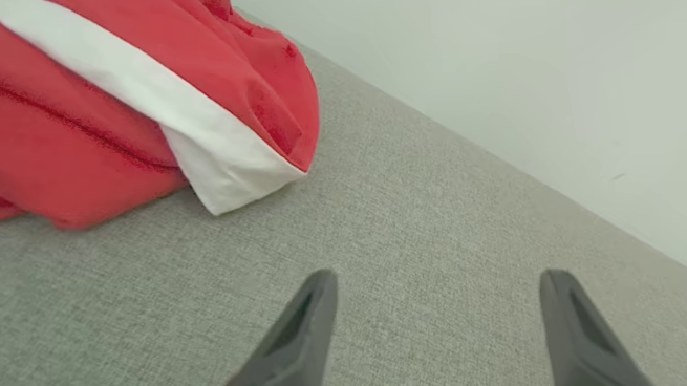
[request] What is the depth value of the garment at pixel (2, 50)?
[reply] roughly 17.7 cm
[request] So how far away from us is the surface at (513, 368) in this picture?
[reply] roughly 21.1 cm
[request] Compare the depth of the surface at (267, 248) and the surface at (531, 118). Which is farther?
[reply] the surface at (531, 118)
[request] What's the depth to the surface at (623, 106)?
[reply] roughly 51.9 cm
